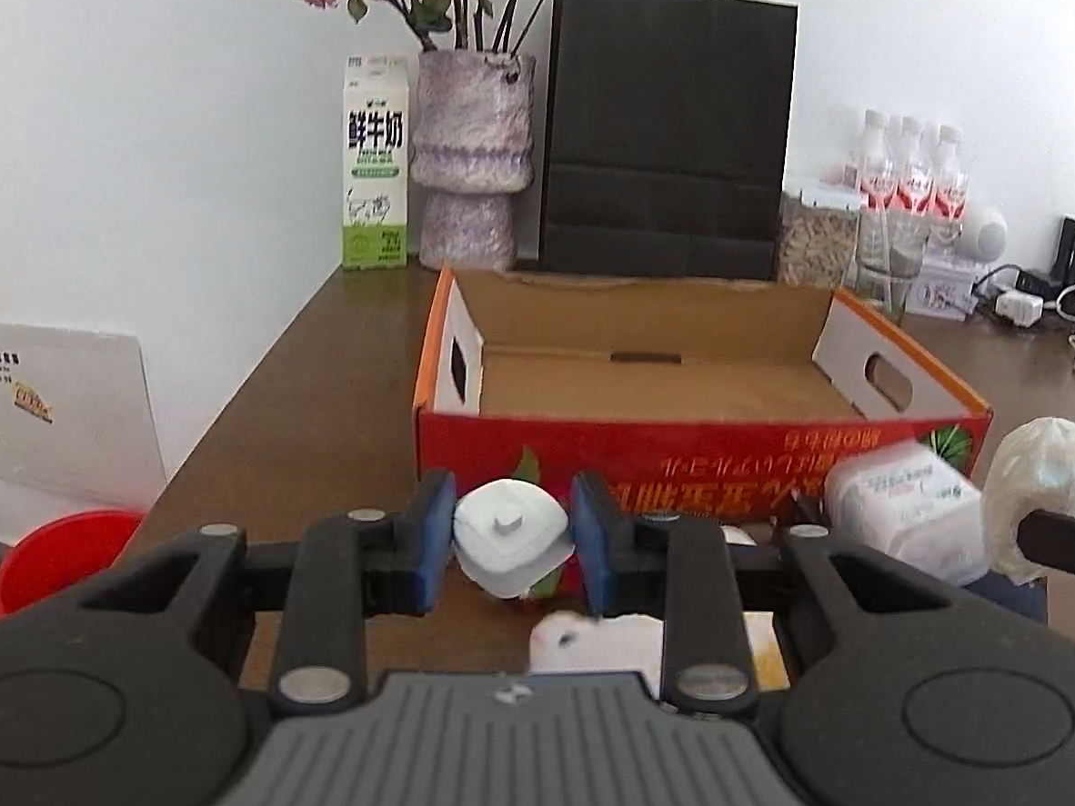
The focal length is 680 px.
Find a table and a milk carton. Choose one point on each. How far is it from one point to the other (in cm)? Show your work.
Table: pixel (304, 403), depth ≈ 45.9 cm
Milk carton: pixel (376, 166), depth ≈ 71.7 cm
Gap across the image ≈ 22.5 cm
Depth gap = 71.7 - 45.9 = 25.8 cm
Distance = sqrt(gap across the image^2 + depth gap^2) = sqrt(22.5^2 + 25.8^2) = 34.2 cm
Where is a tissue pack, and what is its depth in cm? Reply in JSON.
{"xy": [909, 498], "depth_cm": 27.7}
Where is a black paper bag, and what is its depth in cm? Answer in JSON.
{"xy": [668, 130], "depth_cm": 68.4}
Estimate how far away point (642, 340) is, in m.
0.551
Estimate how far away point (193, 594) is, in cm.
7.3
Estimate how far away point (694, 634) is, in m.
0.068
